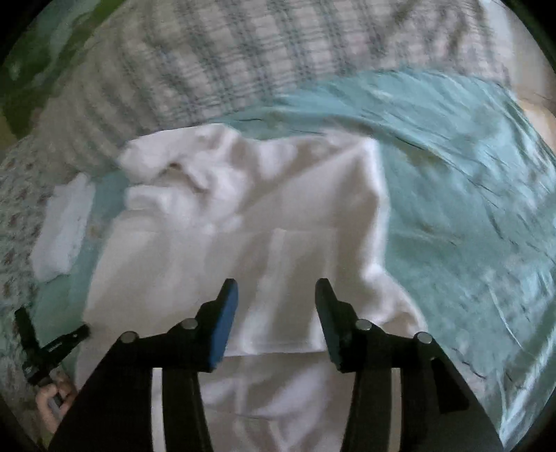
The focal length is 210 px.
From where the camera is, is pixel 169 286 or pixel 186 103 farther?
pixel 186 103

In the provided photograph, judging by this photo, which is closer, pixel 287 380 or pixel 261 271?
pixel 287 380

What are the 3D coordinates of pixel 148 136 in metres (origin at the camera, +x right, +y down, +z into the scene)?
(-0.255, -0.185, 0.343)

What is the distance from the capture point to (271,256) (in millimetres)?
231

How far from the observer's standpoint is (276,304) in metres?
0.189

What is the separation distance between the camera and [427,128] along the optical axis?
23.0 centimetres

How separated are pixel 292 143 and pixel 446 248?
236 millimetres

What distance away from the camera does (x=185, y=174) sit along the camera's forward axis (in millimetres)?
338

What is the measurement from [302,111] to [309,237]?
0.224 meters

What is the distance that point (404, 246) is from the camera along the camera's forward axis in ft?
0.558

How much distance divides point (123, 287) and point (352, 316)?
343mm

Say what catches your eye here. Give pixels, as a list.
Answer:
- small white cloth (63,229)

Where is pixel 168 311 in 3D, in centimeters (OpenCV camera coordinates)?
(-13.4, 10.3, 22.7)

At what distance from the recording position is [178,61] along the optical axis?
0.285 meters

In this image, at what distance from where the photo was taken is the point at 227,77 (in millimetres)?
330

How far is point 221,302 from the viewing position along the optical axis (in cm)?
9.8

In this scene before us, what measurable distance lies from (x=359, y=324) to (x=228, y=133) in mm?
362
